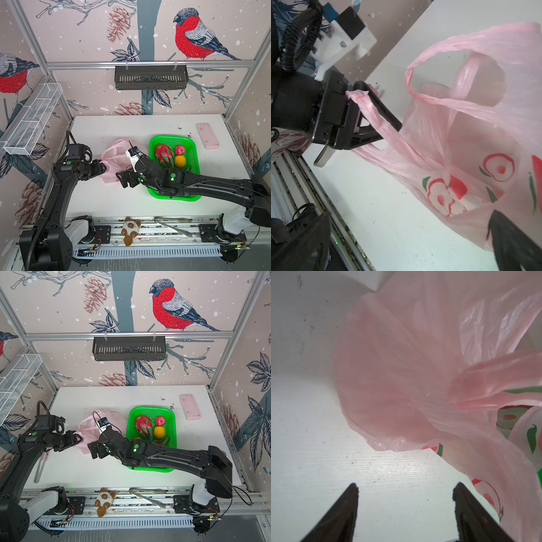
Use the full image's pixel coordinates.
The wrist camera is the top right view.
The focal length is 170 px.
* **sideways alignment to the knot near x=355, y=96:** left by 5 centimetres
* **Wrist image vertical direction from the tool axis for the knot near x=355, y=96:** up
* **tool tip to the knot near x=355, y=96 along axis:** 8 centimetres
